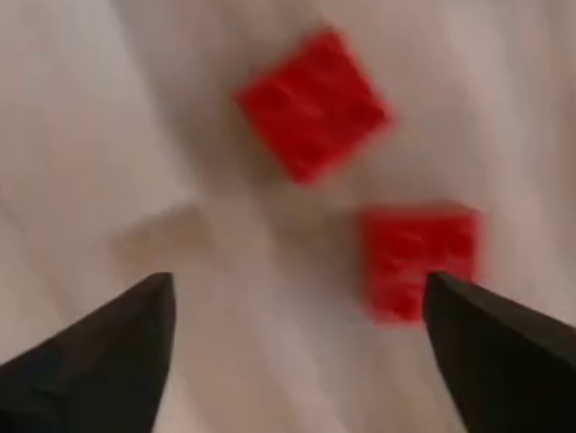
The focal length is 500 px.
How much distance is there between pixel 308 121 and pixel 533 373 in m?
0.079

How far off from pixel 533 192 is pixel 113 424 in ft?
0.464

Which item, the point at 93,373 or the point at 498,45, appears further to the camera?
the point at 498,45

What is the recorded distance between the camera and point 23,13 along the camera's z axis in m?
0.137

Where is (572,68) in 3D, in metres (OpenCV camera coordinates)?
(0.085, -0.045, 0.155)

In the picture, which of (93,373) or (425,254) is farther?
(425,254)

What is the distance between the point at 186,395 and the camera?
16.5 centimetres

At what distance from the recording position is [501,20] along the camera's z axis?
0.491 feet

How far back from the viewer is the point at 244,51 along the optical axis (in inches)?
5.69

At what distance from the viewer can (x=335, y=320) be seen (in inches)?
6.49

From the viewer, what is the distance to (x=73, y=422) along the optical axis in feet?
0.195

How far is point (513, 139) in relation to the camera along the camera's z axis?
15.8 centimetres

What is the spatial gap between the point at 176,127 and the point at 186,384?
0.274 ft

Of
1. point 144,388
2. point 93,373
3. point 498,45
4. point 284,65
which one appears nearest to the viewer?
point 93,373

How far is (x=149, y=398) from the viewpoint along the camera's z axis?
0.088m

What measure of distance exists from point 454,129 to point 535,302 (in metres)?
0.064

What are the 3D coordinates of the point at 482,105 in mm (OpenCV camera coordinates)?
(59, -34, 154)

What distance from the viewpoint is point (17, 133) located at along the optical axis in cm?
14.3

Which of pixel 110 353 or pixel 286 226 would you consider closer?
pixel 110 353

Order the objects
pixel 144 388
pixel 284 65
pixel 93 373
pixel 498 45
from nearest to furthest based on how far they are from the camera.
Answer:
pixel 93 373
pixel 144 388
pixel 284 65
pixel 498 45

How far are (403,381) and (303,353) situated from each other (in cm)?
3.6

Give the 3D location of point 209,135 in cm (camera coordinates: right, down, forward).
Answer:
(-2.4, -2.4, 14.9)
